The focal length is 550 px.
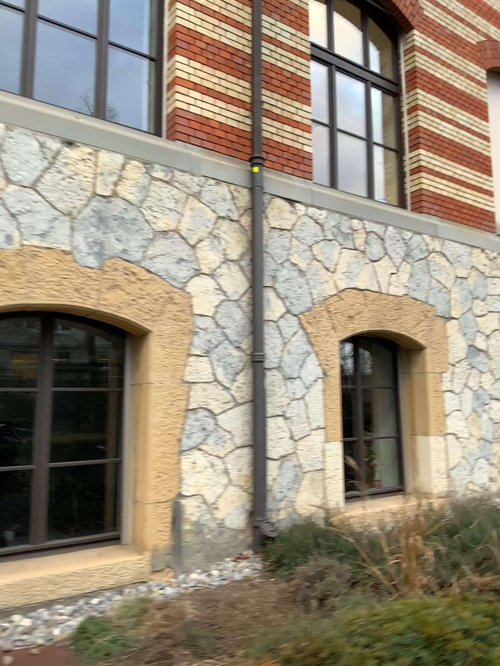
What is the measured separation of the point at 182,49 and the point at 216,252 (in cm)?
182

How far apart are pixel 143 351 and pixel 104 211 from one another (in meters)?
1.10

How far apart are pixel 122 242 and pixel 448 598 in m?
3.34

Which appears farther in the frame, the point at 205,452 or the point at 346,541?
the point at 205,452

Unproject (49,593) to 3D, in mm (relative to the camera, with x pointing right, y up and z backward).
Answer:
(-1292, -1734, -3588)

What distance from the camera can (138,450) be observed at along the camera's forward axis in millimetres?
4230

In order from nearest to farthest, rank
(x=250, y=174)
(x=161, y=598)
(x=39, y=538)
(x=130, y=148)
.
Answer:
1. (x=161, y=598)
2. (x=39, y=538)
3. (x=130, y=148)
4. (x=250, y=174)

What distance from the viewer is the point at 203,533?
4293mm

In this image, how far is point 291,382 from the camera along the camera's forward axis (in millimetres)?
4996

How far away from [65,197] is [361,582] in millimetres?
3324

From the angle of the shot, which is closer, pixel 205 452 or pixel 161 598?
pixel 161 598

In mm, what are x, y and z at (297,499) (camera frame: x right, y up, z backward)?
(425, -1540, -4906)

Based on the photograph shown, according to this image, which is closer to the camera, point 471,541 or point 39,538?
point 471,541

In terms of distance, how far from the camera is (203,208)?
464 centimetres

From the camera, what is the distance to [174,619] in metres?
3.31

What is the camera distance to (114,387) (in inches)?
171

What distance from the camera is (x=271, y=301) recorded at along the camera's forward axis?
4.91 m

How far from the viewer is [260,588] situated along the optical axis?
3.77 metres

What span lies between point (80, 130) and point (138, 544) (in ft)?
10.2

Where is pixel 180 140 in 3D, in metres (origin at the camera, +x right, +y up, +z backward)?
(-0.59, 1.58, -4.72)

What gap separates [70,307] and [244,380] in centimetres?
156

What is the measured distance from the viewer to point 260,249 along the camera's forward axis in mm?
4844

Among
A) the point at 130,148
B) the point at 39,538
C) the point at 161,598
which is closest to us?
the point at 161,598
